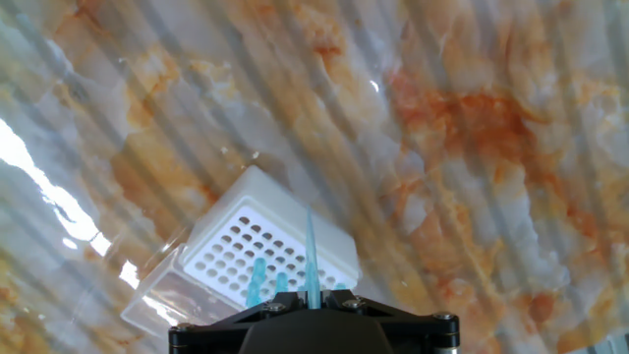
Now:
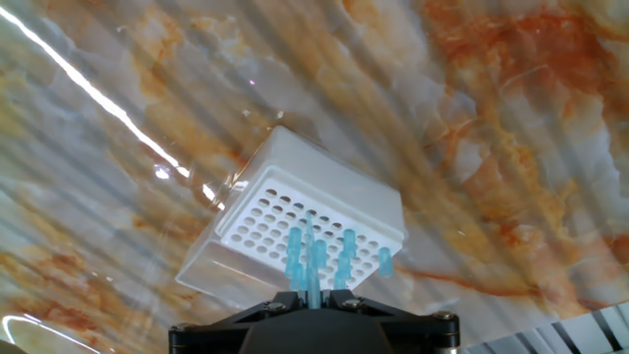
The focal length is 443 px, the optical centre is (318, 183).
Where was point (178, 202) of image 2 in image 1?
[138, 233]
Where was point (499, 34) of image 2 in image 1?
[446, 107]
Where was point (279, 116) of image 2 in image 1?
[254, 156]
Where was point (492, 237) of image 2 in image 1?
[431, 289]
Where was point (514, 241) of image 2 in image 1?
[449, 294]
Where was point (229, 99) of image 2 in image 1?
[210, 136]
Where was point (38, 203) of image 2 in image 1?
out of view
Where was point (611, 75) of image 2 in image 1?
[531, 149]
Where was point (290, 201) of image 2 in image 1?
[260, 230]
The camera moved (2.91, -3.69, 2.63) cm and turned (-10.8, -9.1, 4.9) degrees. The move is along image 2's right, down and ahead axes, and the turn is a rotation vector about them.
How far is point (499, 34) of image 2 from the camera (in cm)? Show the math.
Match in image 1: (446, 107)
Lens distortion: small
Corrected for the turn = (446, 107) rotated by (10.8, 9.1, -4.9) degrees = (525, -6)
Disparity in y = -6 - 34 = -40 px
Pixels from centre = -6 - 183 = -189 px
Depth = (focal length × move down - pixels from centre × move ahead) / disparity = (443 × (-3.69) - (-189) × 2.63) / (-40) = (-1634.67 - (-497.07)) / (-40) = -1137.6 / (-40) = 28.4 cm
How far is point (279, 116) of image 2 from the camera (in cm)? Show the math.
Match in image 1: (254, 156)
Lens distortion: small
Corrected for the turn = (254, 156) rotated by (10.8, 9.1, -4.9) degrees = (318, 74)
Disparity in y = 74 - 116 = -42 px
Pixels from centre = 74 - 183 = -109 px
Depth = (focal length × move down - pixels from centre × move ahead) / disparity = (443 × (-3.69) - (-109) × 2.63) / (-42) = (-1634.67 - (-286.67)) / (-42) = -1348 / (-42) = 32.1 cm
